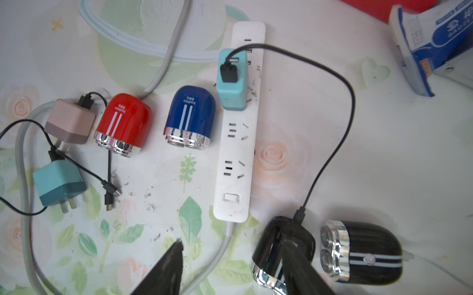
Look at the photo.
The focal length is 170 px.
1. Which side of the image centre has room free of the teal charger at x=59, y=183, left or right?
Right.
2. Annotating this image, I draw a line starting at the red shaver and ending at the gripper. Does it head right or left?
Right.
3. If this image were projected onto a see-through screen, is the teal charger on the left or right for viewers behind the screen?
Right.
4. If this photo were printed and then turned round through a full circle, which side would the red shaver be on, left or right?
Left.
